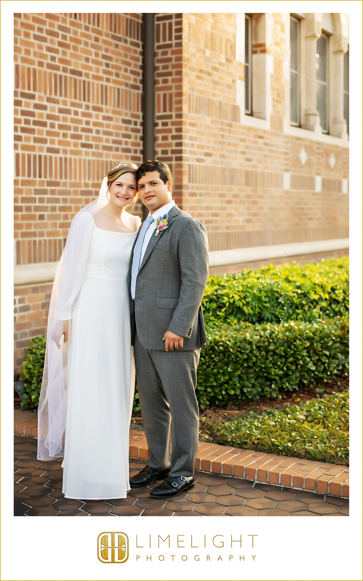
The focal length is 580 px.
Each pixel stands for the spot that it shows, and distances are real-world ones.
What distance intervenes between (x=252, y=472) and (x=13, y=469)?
161cm

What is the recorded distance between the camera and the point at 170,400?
3.77 m

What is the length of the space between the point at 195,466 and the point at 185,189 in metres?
4.09

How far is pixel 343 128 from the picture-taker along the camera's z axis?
1191 cm

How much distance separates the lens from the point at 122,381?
12.5 feet

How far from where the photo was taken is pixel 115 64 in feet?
22.9

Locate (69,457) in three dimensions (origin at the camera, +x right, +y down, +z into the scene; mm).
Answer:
(-726, 1079, 3725)

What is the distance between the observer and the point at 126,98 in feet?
23.5

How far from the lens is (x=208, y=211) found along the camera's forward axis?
7973mm

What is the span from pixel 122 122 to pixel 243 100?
234 cm

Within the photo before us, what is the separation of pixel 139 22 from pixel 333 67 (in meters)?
5.78

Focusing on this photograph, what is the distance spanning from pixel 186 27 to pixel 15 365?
15.3 ft

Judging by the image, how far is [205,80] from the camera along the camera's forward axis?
768cm

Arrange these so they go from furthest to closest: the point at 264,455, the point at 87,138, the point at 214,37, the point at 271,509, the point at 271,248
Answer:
1. the point at 271,248
2. the point at 214,37
3. the point at 87,138
4. the point at 264,455
5. the point at 271,509

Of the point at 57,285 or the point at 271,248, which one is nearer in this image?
the point at 57,285

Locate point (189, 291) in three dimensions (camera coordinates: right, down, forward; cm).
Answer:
(5, 1, 360)

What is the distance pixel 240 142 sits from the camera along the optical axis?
8.65 m

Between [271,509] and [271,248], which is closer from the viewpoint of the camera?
[271,509]

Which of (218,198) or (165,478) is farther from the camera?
(218,198)

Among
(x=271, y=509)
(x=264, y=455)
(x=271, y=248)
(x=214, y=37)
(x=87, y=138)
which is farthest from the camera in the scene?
(x=271, y=248)

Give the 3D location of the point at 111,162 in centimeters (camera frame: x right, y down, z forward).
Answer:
(-86, -156, 703)

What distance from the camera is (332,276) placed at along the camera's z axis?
8133 millimetres

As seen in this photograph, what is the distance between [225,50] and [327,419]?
555 centimetres
